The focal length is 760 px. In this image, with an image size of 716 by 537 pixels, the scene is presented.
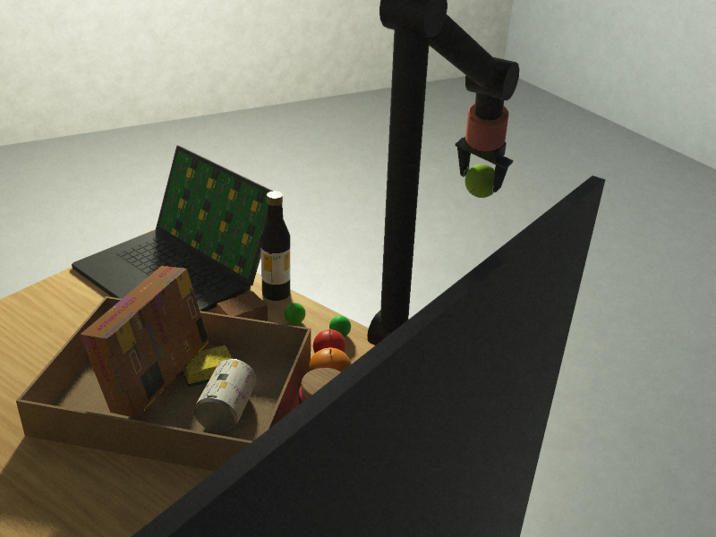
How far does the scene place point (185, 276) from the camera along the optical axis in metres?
1.31

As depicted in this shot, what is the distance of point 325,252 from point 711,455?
150.6 centimetres

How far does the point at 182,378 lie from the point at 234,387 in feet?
0.53

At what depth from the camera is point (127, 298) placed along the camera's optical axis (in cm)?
125.3

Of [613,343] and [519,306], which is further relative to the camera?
[613,343]

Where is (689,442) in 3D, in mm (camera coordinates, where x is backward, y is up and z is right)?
(-2168, -494, 942)

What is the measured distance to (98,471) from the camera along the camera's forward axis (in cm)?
117.9

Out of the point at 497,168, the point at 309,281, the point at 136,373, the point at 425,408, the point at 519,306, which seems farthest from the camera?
the point at 309,281

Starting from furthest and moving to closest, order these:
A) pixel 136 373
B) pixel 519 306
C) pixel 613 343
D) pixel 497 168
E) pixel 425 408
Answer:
pixel 613 343
pixel 497 168
pixel 136 373
pixel 519 306
pixel 425 408

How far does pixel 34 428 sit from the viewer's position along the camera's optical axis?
1.22 m

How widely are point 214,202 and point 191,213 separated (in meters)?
0.08

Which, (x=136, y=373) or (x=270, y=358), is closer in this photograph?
(x=136, y=373)

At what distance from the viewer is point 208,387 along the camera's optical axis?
124.9 centimetres

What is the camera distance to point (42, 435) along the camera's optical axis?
1225 mm

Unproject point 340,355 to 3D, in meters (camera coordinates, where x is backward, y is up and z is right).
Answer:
(-1.332, -0.152, -0.030)

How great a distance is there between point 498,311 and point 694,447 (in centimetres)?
151.2

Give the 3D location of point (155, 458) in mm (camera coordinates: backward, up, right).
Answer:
(-1201, -299, -319)

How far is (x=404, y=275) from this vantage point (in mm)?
1221

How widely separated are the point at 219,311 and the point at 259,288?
0.14 metres

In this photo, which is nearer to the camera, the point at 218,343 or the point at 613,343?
the point at 218,343

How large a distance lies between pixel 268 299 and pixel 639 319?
1598 mm

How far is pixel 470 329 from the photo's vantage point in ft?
2.89

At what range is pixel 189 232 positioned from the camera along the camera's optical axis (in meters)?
1.72
